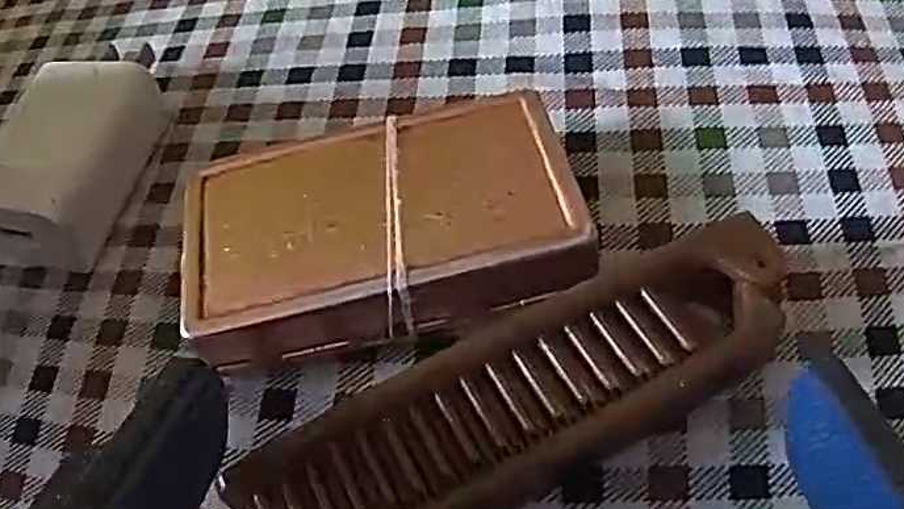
Q: distance from camera to the white charger?
a: 15.4cm
b: 9.0cm
A: a
Q: The copper box at <409, 225>, length end to end?
a: 4.4cm
b: 7.3cm
A: b
Q: What is the Euclidean distance between the brown comb case at <460, 438> and the copper box at <409, 225>?
a: 3.8cm
b: 2.5cm
c: 1.6cm
d: 5.8cm
A: a
